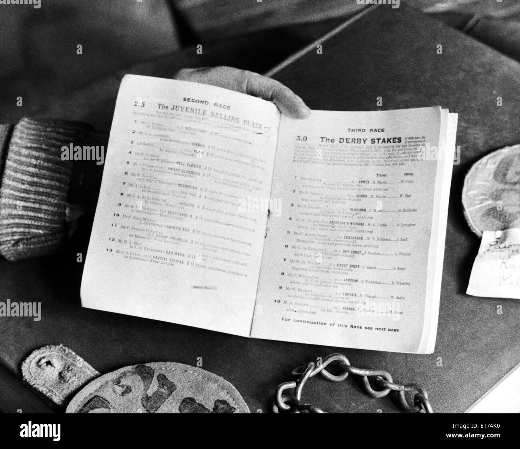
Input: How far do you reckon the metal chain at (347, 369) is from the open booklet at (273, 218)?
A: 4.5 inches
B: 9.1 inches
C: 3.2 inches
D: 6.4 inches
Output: A
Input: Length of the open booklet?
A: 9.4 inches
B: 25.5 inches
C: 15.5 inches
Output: A
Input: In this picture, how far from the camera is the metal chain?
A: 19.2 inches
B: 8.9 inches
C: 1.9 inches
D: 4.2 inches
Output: A
